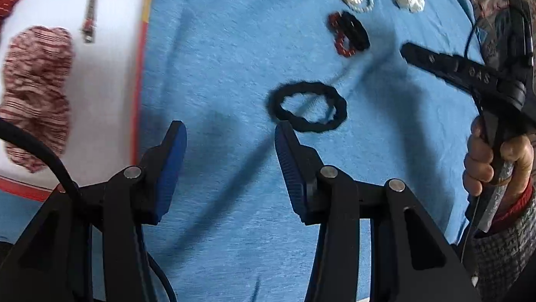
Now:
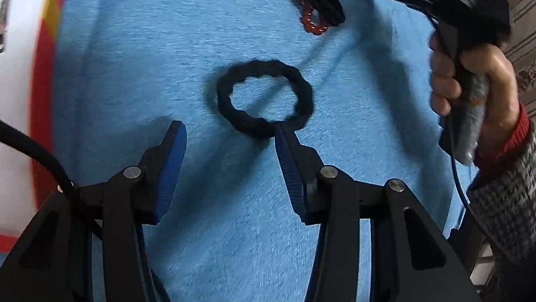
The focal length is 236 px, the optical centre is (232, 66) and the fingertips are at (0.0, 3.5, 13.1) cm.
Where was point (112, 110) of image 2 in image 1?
[193, 101]
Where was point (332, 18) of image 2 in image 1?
[359, 45]
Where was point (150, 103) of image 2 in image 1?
[223, 98]
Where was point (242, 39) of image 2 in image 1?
[291, 56]
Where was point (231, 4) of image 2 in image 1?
[283, 28]
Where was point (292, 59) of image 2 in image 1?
[328, 75]
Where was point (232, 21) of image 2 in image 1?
[284, 41]
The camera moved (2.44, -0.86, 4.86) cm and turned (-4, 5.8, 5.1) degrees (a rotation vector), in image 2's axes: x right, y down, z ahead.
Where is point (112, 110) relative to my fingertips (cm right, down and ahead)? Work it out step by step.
In image 1: (193, 101)
Lens distortion: too large to triangulate
Depth ≈ 12.1 cm
Right of the camera ≈ -6.9 cm
Down from the camera ≈ 2.5 cm
Offset = (right, down, depth) - fingertips = (-6.9, 2.5, 12.1) - (0.0, 3.5, 13.1) = (-6.9, -1.0, -1.0) cm
Between the fingers? no
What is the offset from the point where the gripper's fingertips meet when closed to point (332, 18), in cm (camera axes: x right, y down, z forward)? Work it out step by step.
In image 1: (359, 45)
Lens distortion: too large to triangulate
Depth ≈ 19.3 cm
Right of the camera ≈ 9.0 cm
Down from the camera ≈ -4.2 cm
Offset = (right, down, depth) - fingertips = (9.0, -4.2, 19.3) - (0.0, 3.5, 13.1) = (9.0, -7.7, 6.2) cm
Between the fingers? no
